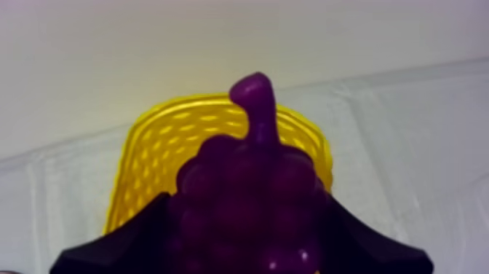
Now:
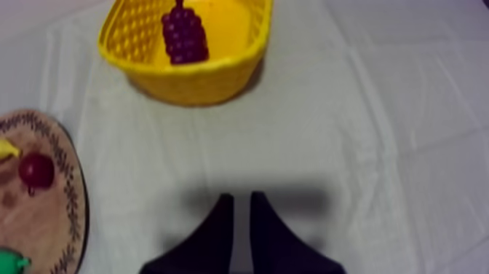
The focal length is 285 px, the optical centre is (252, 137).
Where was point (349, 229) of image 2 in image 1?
out of view
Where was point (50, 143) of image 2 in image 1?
out of view
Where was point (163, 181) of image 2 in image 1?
out of view
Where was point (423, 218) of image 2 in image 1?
out of view
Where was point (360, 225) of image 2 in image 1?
out of view
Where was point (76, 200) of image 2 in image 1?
out of view
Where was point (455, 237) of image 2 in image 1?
out of view
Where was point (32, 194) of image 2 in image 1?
out of view
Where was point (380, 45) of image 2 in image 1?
[428, 210]
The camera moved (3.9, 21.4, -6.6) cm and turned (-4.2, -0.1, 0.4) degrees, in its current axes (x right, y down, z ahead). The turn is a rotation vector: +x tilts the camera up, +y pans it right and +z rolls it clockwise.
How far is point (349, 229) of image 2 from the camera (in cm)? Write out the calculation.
Same point in image 1: out of view, so can't triangulate
Depth: about 29.6 cm
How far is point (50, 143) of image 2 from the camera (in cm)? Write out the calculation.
Same point in image 1: out of view, so can't triangulate
Depth: about 31.2 cm
